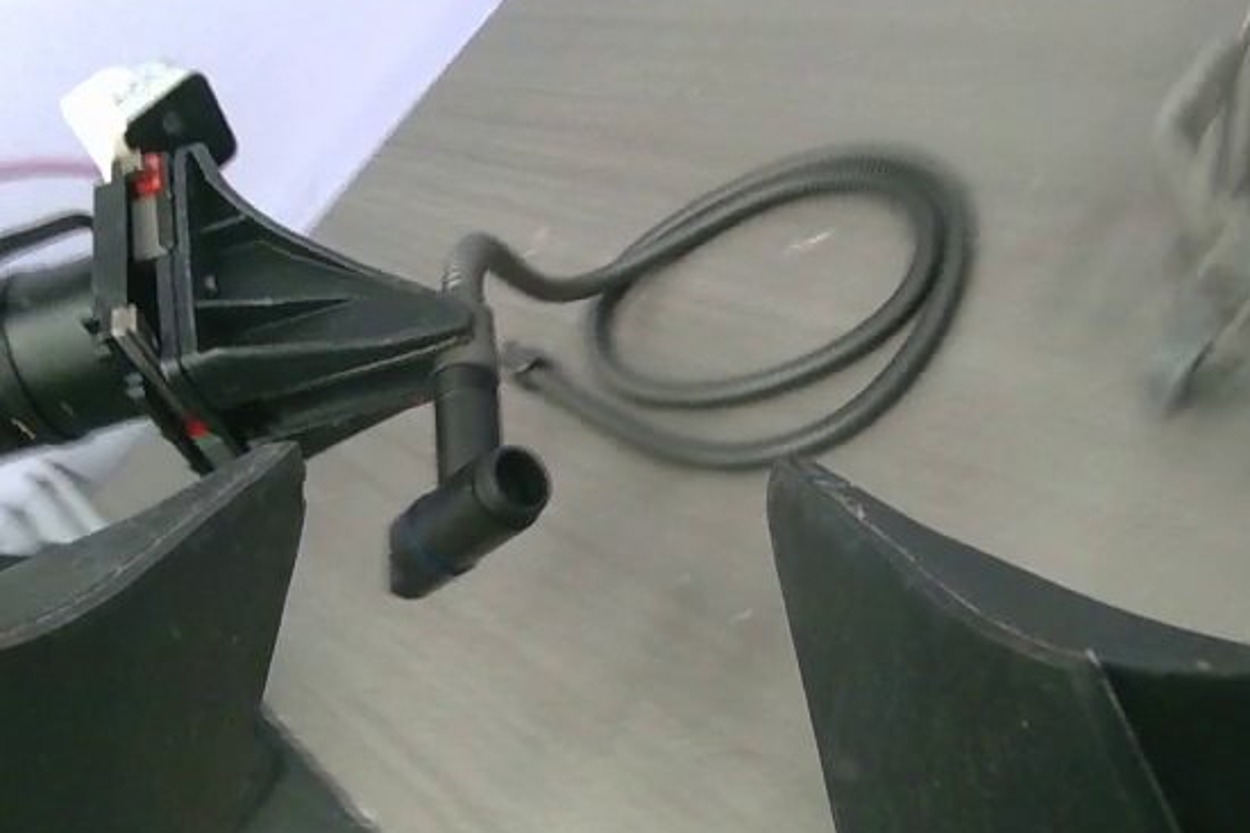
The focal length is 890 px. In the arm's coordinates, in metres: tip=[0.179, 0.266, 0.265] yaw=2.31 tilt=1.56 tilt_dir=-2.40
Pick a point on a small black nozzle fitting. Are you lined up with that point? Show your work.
Small black nozzle fitting: at (491, 498)
Going straight down, the gripper lands at: (885, 807)
Gap right in the picture ≈ -0.043 m
Gap up in the picture ≈ 0.036 m
Picture right, in the arm's axes = (cos(yaw), sin(yaw)) = (cos(2.31), sin(2.31)) = (-0.674, 0.739)
Picture up, in the arm's axes = (-sin(yaw), cos(yaw)) = (-0.739, -0.674)
Move = gap right × picture right + gap up × picture up = -0.043 × (-0.674, 0.739) + 0.036 × (-0.739, -0.674) = (0.002, -0.056) m
New position = tip + move = (0.179, 0.266) + (0.002, -0.056) = (0.181, 0.210) m
Length of the move = √(0.002² + (-0.056)²) = 0.056 m
Lined up (within 0.02 m)? 0.056 ≥ 0.02, so no
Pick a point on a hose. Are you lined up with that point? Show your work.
Hose: at (904, 180)
Going straight down, the gripper lands at: (885, 807)
Gap right in the picture ≈ 0.080 m
Gap up in the picture ≈ 0.288 m
Picture right, in the arm's axes = (cos(yaw), sin(yaw)) = (cos(2.31), sin(2.31)) = (-0.674, 0.739)
Picture up, in the arm's axes = (-sin(yaw), cos(yaw)) = (-0.739, -0.674)
Move = gap right × picture right + gap up × picture up = 0.080 × (-0.674, 0.739) + 0.288 × (-0.739, -0.674) = (-0.267, -0.135) m
New position = tip + move = (0.179, 0.266) + (-0.267, -0.135) = (-0.088, 0.131) m
Length of the move = √((-0.267)² + (-0.135)²) = 0.299 m
Lined up (within 0.02 m)? 0.299 ≥ 0.02, so no
